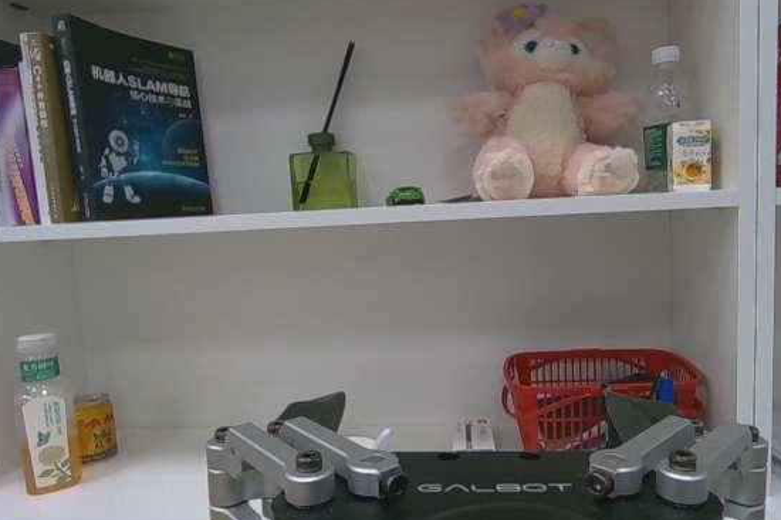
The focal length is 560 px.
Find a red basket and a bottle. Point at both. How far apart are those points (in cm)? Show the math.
Red basket: at (557, 388), depth ≈ 69.0 cm
Bottle: at (46, 422), depth ≈ 71.2 cm
Gap across the image ≈ 65.4 cm
Depth gap = 71.2 - 69.0 = 2.2 cm
Total distance = √(gap across the image² + depth gap²) = √(65.4² + 2.2²) = 65.4 cm
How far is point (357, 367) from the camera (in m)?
0.90
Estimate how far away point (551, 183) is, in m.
0.71
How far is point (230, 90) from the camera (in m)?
0.86
